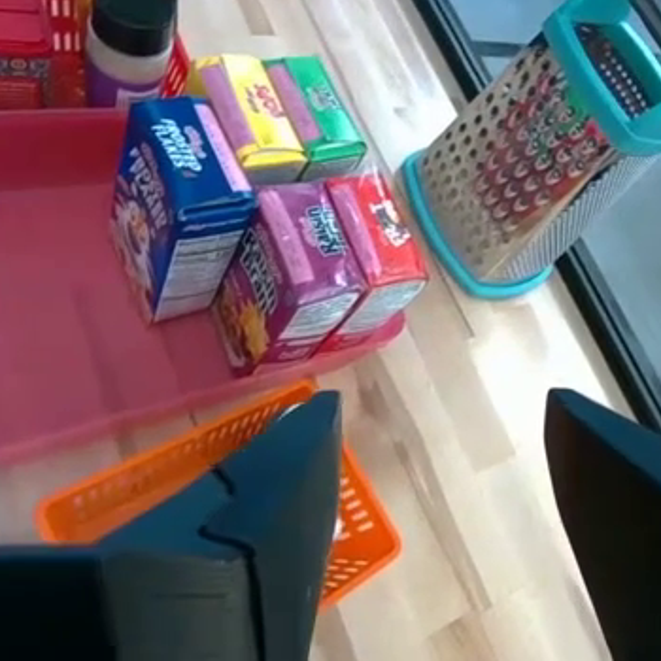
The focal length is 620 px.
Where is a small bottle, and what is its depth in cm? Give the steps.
Position in the image: (131, 25)
Endpoints: (85, 44), (172, 44)
Size in the image = 172 - 85 = 87 px
Real size: about 4.9 cm
Depth = focal length * real size / size in the image = 620 * 4.9 / 87 = 34.9 cm
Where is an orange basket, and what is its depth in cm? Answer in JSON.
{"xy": [93, 507], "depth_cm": 31.5}
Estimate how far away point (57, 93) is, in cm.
37.4
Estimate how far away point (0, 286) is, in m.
0.359
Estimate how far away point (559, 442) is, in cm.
10.0
